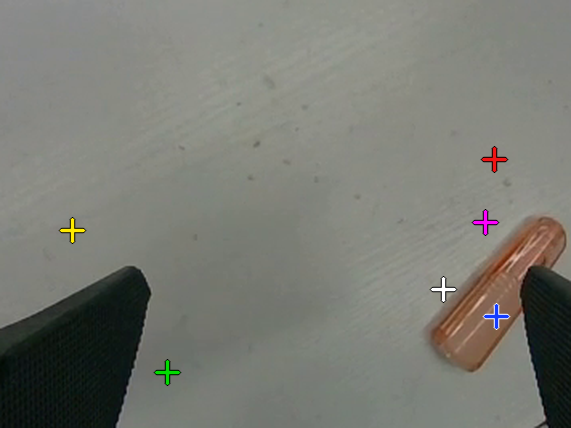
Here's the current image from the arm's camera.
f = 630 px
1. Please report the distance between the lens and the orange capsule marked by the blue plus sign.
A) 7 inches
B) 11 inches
B
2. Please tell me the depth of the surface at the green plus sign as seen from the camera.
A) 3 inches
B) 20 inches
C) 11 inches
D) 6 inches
C
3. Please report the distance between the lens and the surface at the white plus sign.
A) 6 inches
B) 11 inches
B
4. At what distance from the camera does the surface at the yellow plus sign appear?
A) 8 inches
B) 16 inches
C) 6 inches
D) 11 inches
D
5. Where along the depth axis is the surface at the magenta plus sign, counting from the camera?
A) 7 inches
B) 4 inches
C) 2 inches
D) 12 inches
D
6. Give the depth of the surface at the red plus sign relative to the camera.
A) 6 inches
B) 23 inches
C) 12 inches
C
